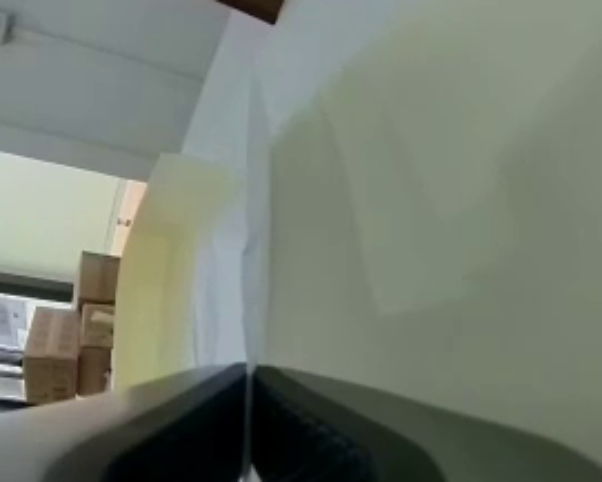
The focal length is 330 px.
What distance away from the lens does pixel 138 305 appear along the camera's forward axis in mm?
338

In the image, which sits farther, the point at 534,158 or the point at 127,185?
the point at 127,185

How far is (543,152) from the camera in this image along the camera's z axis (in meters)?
0.09

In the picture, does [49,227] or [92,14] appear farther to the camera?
[49,227]

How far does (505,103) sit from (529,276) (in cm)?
5.3

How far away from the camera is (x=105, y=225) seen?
142.1cm

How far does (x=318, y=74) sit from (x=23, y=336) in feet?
7.81

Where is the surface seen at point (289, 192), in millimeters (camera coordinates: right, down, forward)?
(-6, -28, 188)

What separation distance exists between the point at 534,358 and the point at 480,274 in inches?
1.12

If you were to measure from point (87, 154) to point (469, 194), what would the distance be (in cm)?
106.4

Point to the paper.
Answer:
[320, 225]

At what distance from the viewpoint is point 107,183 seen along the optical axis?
1284mm

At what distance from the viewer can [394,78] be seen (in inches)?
5.31

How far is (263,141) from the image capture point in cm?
22.8

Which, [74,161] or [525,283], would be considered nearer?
[525,283]

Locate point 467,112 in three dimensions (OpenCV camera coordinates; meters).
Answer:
(0.058, -0.042, 0.105)

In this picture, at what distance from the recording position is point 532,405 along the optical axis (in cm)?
8.1

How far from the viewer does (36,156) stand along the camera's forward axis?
79.9 cm
